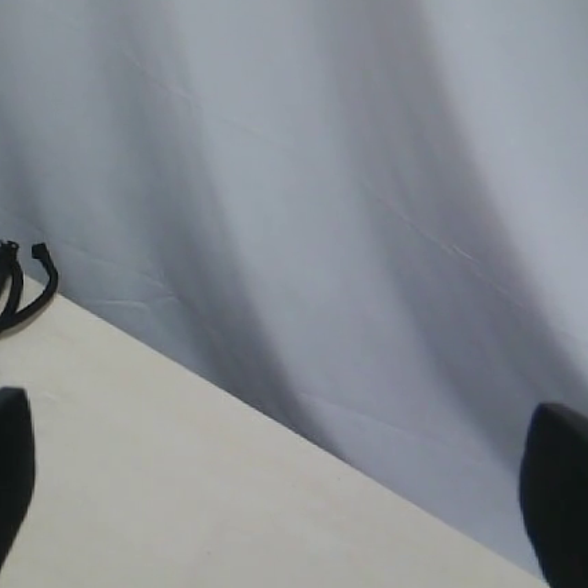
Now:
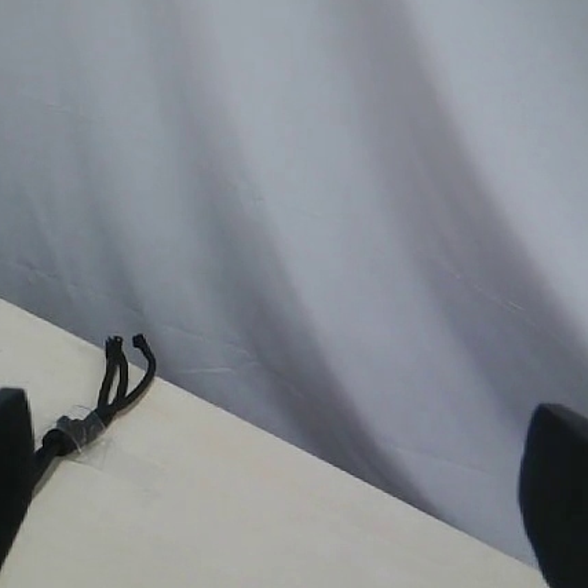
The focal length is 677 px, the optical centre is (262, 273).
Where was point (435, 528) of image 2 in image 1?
[370, 486]
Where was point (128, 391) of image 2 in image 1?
[20, 307]
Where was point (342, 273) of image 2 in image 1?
[279, 204]
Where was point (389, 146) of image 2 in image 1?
[348, 61]
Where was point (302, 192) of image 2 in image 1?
[244, 105]
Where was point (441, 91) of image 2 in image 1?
[416, 0]
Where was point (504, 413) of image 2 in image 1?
[434, 370]
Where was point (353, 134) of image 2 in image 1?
[309, 42]
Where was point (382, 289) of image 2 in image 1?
[321, 226]
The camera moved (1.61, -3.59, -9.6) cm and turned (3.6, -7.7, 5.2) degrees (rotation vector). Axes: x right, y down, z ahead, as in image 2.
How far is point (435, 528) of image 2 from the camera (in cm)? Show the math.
In image 1: (370, 486)
Lens distortion: small
With the camera's turn undone = (370, 486) rotated by (-3.6, 7.7, -5.2) degrees = (492, 526)
Parallax in x = 492 - 435 = 57 px
Pixels from centre = 492 - 262 = 230 px
Depth = (focal length * move right - pixels from centre * move ahead) / parallax = (677 * 1.61 - 230 * (-9.6)) / 57 = (1089.97 - (-2208)) / 57 = 3297.97 / 57 = 57.9 cm
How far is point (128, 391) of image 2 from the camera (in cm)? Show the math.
In image 1: (20, 307)
Lens distortion: small
With the camera's turn undone = (20, 307) rotated by (-3.6, 7.7, -5.2) degrees = (123, 365)
Parallax in y = 365 - 391 = -26 px
Pixels from centre = 365 - 273 = 92 px
Depth = (focal length * move down - pixels from centre * move ahead) / parallax = (677 * (-3.59) - 92 * (-9.6)) / (-26) = (-2430.43 - (-883.2)) / (-26) = -1547.23 / (-26) = 59.5 cm
